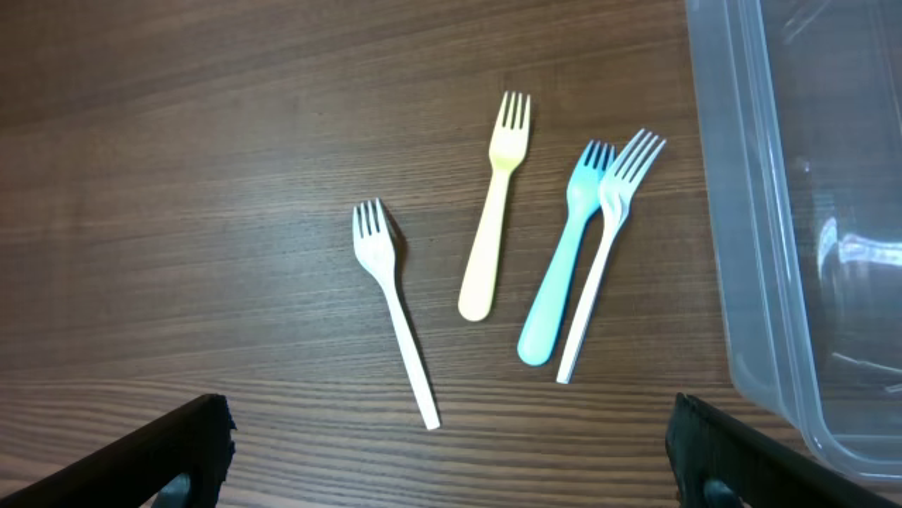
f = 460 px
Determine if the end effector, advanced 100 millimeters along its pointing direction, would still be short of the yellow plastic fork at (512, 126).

yes

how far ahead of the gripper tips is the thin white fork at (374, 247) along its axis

22.1 centimeters

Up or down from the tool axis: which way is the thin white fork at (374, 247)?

down

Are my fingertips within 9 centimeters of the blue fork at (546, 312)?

no

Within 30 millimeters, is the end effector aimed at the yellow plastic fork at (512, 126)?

no

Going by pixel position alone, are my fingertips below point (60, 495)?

no

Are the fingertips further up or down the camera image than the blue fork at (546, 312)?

down

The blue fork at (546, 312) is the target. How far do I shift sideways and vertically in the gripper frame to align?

6.3 centimeters to the right; 9.6 centimeters down

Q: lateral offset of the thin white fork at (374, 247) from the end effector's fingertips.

5.4 centimeters to the left

